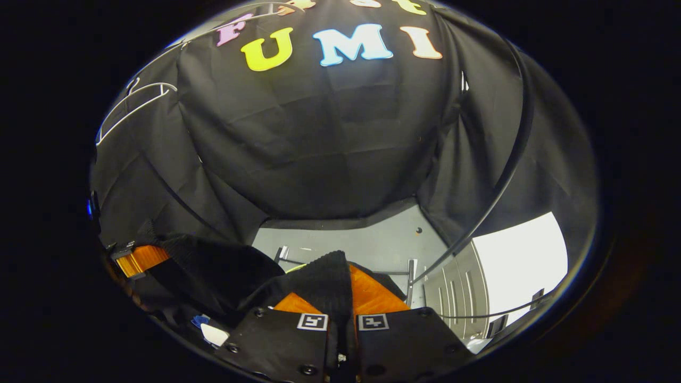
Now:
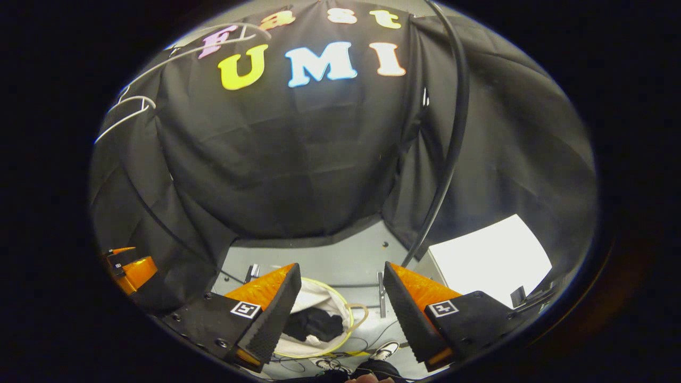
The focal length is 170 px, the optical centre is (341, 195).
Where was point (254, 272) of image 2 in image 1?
[283, 254]
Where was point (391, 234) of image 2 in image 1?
[425, 219]
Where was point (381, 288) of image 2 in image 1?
[410, 277]
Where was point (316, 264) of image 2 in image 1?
[347, 247]
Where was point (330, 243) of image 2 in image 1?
[362, 226]
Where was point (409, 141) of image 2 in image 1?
[448, 125]
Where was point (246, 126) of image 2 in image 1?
[278, 105]
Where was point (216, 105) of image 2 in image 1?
[244, 86]
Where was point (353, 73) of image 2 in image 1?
[389, 54]
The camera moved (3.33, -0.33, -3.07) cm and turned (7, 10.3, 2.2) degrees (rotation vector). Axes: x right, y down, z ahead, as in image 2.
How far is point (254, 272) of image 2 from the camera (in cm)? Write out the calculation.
In image 1: (283, 254)
Lens distortion: too large to triangulate
Depth by eye: about 84.0 cm
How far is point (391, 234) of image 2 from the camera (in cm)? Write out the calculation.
In image 1: (425, 219)
Lens distortion: too large to triangulate
Depth by eye: about 103.8 cm
